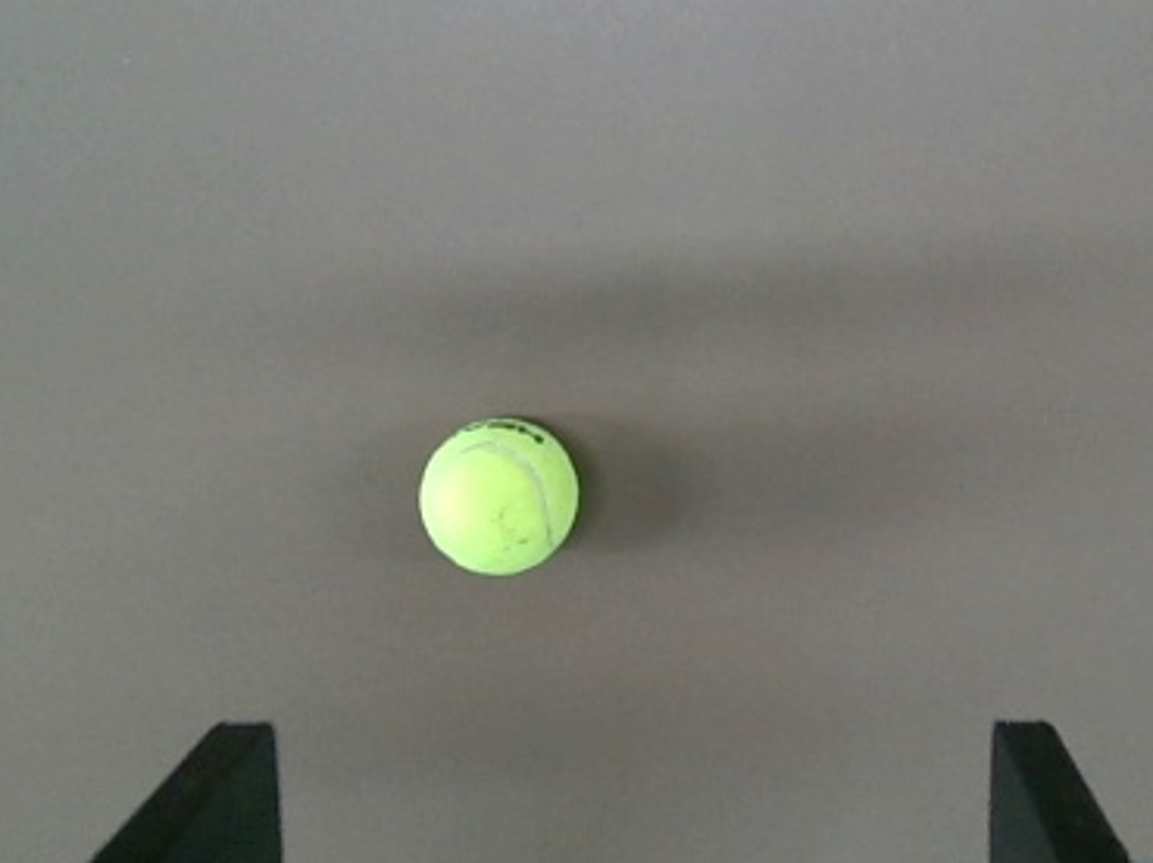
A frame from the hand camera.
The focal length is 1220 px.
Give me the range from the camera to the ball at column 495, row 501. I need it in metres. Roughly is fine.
The ball at column 495, row 501 sits about 0.48 metres away.
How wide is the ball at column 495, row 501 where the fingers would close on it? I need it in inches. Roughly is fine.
Roughly 3 inches.
